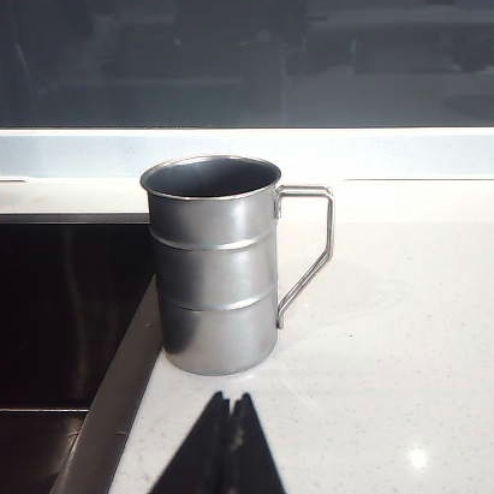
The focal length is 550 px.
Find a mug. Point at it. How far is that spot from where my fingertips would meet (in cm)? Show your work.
Where the fingertips would meet: at (234, 416), depth ≈ 9.6 cm
Mug: at (213, 204), depth ≈ 26.2 cm
Ahead = object depth - fingertip depth = 26.2 - 9.6 = 16.6 cm
Right of the fingertips ≈ -2.6 cm
Down from the fingertips ≈ -3.7 cm
Total distance = √(ahead² + right² + down²) = √(16.6² + (-2.6)² + (-3.7)²) = 17.2 cm
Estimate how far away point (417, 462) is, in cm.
24.7
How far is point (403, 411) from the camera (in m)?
0.276
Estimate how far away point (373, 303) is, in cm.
37.1
